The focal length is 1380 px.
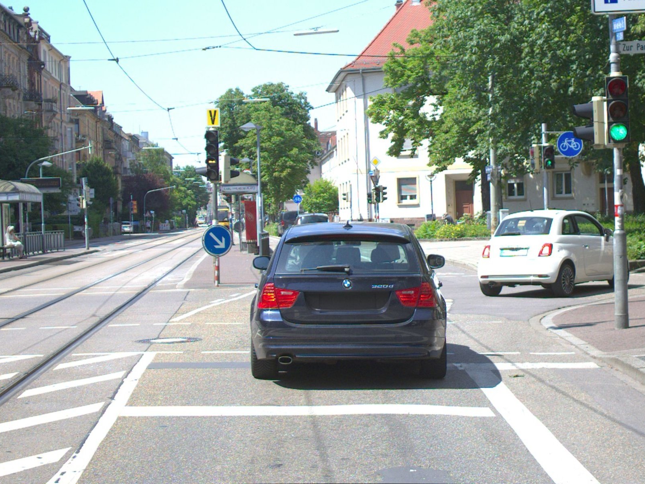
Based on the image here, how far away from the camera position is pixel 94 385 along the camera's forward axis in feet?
39.6

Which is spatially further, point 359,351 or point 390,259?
point 390,259

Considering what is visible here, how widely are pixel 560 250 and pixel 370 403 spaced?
12847mm

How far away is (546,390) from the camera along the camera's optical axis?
11.8 m

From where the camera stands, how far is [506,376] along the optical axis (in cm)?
1295

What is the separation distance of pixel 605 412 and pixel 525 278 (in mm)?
12884

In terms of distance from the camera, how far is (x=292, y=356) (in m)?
11.4

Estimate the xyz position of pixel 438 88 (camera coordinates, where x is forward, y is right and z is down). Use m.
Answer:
(77.18, 6.52, -8.55)

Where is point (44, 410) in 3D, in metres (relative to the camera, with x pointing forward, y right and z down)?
(10.65, -2.13, 1.28)

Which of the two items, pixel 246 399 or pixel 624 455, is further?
pixel 246 399

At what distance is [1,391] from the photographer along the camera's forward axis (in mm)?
11899

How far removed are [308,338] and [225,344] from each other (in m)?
4.51

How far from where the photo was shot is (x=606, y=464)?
843 centimetres

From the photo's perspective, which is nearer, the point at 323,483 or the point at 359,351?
the point at 323,483

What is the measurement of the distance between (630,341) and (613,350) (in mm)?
561

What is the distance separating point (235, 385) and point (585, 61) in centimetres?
2507

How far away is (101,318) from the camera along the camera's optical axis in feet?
66.8

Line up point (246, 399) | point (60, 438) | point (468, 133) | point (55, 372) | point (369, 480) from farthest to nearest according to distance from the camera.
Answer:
point (468, 133) > point (55, 372) > point (246, 399) > point (60, 438) > point (369, 480)

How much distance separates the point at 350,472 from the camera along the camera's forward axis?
320 inches

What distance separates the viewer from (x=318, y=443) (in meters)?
9.09

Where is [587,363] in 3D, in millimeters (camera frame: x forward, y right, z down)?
(13920, 2683, 1220)

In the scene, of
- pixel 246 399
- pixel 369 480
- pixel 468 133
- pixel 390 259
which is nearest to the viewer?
pixel 369 480

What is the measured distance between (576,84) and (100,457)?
29.0 metres
